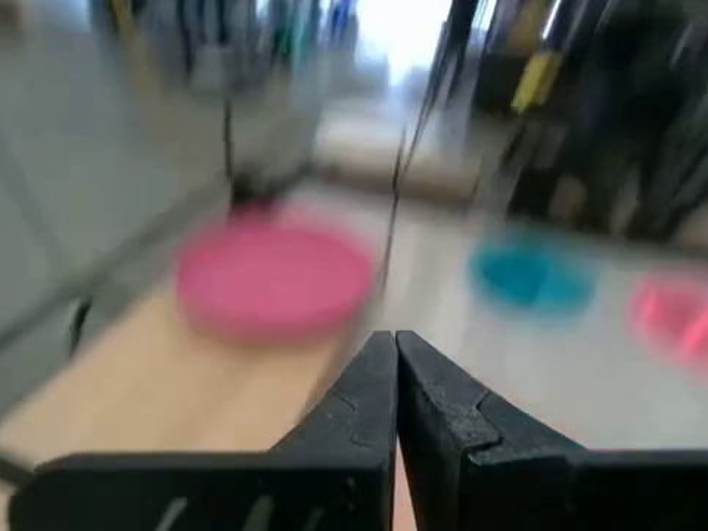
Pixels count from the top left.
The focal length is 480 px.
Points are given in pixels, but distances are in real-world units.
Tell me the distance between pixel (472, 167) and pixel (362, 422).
29.6 inches.
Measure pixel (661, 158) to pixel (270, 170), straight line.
20.5 inches.
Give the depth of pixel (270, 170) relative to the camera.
29.2 inches.
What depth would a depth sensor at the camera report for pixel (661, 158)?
15.8 inches.
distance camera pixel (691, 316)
21.0 inches.
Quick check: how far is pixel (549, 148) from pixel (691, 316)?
11.4 inches.
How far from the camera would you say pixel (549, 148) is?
16.5 inches.
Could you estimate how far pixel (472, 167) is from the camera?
30.3 inches.
